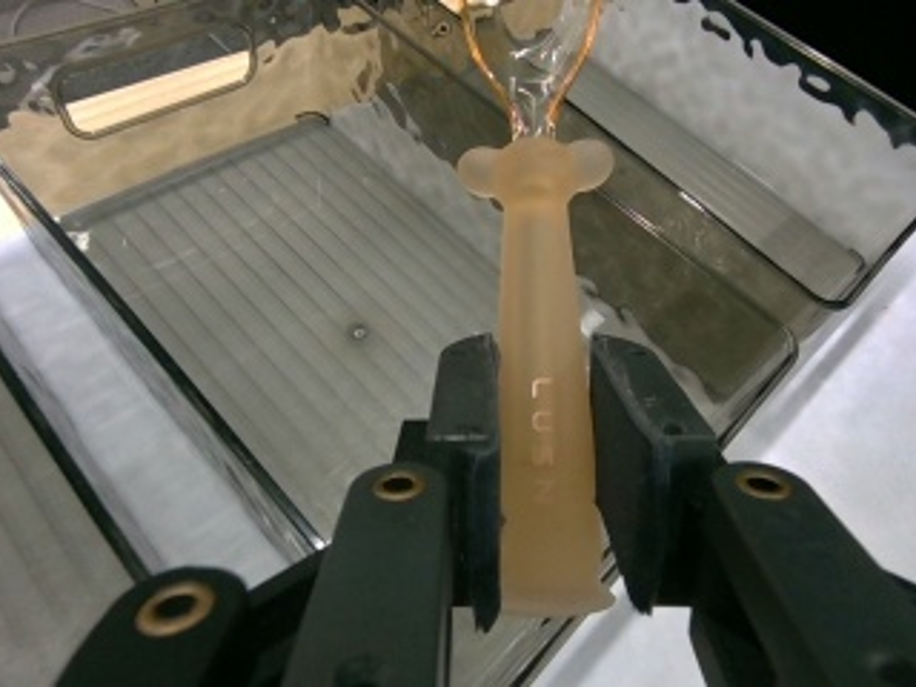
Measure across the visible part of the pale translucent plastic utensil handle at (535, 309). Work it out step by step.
True span: about 6.7 cm
Edges: (535, 138), (535, 614)
Span in the image = 614 - 138 = 476 px
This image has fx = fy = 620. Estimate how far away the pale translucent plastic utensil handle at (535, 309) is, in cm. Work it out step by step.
Depth = focal length * true span / span in the image = 620 * 6.7 / 476 = 8.7 cm
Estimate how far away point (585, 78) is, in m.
0.40
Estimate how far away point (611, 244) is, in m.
0.25
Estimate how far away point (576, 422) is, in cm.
8.7
